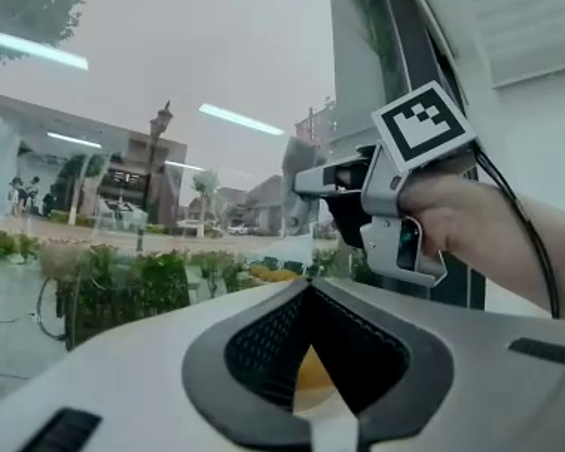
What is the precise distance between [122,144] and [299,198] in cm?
36.5

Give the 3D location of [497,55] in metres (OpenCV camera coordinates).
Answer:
(2.061, -1.498, 1.164)

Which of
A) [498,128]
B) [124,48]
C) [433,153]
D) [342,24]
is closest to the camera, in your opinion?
[433,153]

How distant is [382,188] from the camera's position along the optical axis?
0.160 m

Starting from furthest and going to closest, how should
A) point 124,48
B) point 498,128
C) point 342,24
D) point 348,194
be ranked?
point 498,128 → point 342,24 → point 124,48 → point 348,194

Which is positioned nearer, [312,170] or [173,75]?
[312,170]

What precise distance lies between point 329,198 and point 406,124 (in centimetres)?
10.8

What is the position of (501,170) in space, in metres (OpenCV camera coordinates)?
(1.422, -0.283, 1.045)

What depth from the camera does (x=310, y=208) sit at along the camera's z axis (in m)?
0.262

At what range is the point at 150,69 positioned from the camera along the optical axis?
1.183 feet

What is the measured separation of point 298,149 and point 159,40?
0.435 meters

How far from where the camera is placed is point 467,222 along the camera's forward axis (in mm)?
133

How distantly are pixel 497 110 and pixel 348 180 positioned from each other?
1778 mm

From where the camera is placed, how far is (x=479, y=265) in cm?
13.9

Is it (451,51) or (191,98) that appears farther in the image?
(451,51)

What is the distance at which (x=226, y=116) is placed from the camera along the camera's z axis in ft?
1.536

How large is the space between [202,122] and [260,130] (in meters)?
0.144

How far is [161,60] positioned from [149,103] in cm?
10.5

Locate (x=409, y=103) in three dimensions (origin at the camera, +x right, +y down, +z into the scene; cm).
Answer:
(10.4, -9.6, 14.6)

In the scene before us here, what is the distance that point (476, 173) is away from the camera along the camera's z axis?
116.0cm

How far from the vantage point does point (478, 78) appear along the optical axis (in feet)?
3.432

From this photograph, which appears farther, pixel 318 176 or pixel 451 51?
pixel 451 51

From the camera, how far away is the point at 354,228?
22.2cm
